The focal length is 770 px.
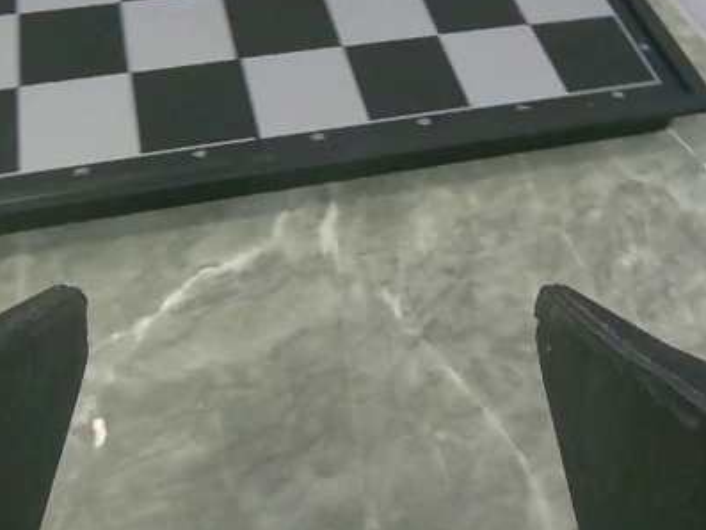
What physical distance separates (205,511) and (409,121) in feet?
0.434

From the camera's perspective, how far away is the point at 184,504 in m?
0.202

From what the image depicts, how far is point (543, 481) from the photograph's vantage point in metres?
0.213

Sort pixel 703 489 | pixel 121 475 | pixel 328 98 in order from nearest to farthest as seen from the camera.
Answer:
pixel 703 489 → pixel 121 475 → pixel 328 98

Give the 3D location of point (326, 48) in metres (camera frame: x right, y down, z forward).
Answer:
(-0.009, -0.075, 0.264)

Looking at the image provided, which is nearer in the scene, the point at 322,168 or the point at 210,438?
the point at 210,438

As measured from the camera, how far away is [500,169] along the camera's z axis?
0.881 feet

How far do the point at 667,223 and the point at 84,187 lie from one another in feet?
0.623

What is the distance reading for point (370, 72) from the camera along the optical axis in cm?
26.0

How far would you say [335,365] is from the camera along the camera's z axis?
0.225 meters

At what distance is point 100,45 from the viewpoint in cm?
25.6

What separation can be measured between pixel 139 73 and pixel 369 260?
9.8cm

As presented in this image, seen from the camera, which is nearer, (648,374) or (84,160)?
(648,374)

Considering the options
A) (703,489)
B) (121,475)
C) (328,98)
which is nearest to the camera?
(703,489)

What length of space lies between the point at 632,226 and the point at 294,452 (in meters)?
0.135

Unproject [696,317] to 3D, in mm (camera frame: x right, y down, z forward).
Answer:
(107, 16, 244)

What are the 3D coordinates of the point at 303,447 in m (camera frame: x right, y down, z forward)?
(-0.014, 0.049, 0.212)

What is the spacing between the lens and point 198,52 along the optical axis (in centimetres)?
25.7

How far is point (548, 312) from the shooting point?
0.143 m

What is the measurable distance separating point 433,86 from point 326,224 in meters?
0.060

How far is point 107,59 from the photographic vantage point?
0.829ft

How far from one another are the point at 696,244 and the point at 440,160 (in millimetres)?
90

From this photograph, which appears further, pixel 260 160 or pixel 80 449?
pixel 260 160
